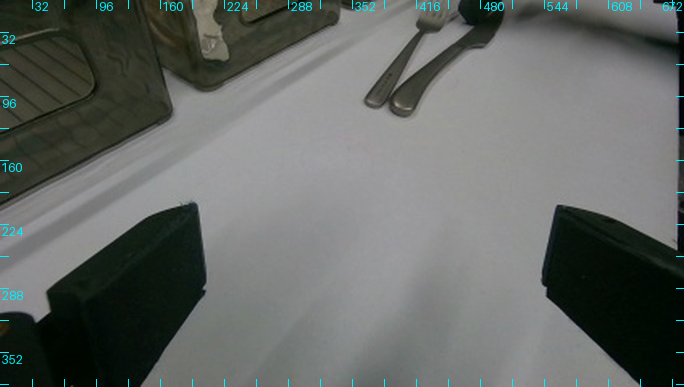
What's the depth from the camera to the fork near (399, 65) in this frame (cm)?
26.2
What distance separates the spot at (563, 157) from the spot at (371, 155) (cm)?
12.4
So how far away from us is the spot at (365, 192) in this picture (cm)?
18.5
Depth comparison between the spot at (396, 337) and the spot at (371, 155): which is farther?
spot at (371, 155)
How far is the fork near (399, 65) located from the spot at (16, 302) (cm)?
25.2
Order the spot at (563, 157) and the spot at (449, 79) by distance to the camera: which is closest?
spot at (563, 157)
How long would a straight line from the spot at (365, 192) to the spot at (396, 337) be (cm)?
7.4
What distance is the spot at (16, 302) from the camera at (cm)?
13.2
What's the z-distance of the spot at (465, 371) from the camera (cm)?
13.3
